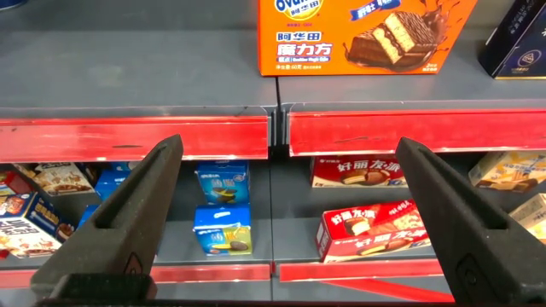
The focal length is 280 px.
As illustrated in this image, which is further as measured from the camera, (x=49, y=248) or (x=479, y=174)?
(x=479, y=174)

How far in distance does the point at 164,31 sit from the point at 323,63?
0.661 feet

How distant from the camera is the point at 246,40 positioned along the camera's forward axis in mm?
322

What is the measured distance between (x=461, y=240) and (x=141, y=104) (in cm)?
25.3

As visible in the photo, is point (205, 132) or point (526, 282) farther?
point (205, 132)

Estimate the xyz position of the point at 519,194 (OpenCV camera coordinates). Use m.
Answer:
(0.583, 0.099, 0.654)

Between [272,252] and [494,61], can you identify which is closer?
[494,61]

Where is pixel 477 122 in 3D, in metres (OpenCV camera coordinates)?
(0.188, -0.028, 0.254)

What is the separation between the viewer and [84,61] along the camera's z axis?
29.4 cm

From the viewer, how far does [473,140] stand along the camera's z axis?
0.264 metres

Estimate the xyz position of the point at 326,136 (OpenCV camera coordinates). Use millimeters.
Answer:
(50, -15, 256)

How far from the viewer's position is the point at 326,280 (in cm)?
59.2

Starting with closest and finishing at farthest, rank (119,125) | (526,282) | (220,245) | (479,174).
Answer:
(526,282) → (119,125) → (220,245) → (479,174)

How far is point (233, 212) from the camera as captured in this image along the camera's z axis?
49.1 centimetres

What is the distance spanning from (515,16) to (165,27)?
0.365m

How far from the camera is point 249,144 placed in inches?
10.16

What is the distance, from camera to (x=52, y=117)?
9.69 inches

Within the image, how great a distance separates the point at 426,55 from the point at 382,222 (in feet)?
1.094

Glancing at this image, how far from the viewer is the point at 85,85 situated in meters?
0.268

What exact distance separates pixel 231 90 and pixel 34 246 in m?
0.540

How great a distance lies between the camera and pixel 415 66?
0.271 meters

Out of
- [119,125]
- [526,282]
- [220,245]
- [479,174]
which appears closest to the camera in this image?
[526,282]

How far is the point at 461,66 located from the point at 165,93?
0.305 meters
